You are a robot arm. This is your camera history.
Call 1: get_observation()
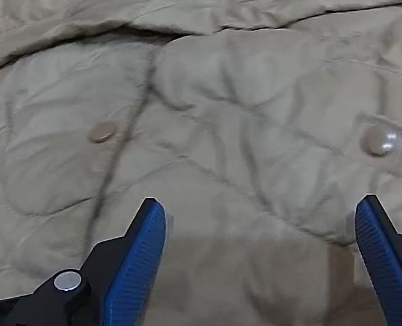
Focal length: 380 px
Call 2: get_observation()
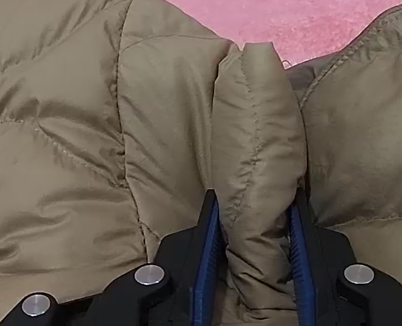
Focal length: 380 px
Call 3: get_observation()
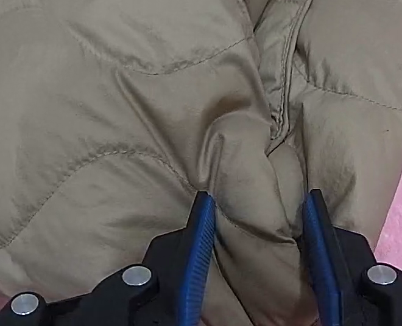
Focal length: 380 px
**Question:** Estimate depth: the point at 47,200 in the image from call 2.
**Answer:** 4.4 inches

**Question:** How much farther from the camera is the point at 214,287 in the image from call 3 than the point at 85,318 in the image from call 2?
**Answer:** 1.2 inches

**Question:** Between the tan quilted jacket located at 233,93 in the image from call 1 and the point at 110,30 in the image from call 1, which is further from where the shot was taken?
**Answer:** The point at 110,30 in the image from call 1

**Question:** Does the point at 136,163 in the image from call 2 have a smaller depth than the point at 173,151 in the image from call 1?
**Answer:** Yep

